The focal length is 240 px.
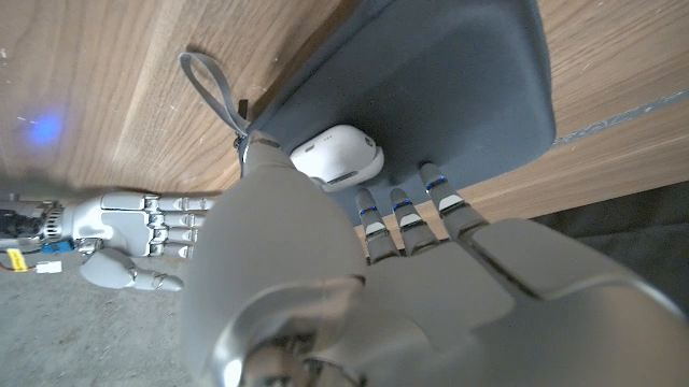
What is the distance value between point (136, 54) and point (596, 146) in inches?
16.79

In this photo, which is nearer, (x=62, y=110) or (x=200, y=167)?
(x=62, y=110)

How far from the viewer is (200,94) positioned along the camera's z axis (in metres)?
0.184

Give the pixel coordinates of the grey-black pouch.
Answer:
(452, 87)

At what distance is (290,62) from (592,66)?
8.75 inches

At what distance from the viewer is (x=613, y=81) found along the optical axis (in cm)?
18.8

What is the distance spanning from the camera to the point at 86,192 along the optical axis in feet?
1.052

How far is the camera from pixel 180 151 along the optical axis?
25.3cm

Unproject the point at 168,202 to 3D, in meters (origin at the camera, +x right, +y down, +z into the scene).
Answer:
(-0.241, 0.004, 0.338)

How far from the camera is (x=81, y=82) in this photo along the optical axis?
0.182 m

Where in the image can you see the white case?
(336, 156)

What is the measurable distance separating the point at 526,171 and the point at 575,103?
10.2 centimetres

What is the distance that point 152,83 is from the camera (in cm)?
18.4

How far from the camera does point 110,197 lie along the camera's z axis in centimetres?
31.9

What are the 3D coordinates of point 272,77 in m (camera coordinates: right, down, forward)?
(-0.050, -0.085, 0.181)

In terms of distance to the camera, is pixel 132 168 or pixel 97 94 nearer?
pixel 97 94

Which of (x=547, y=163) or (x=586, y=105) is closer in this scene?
(x=586, y=105)

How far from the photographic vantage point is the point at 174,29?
0.499ft

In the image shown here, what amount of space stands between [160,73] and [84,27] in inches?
1.61
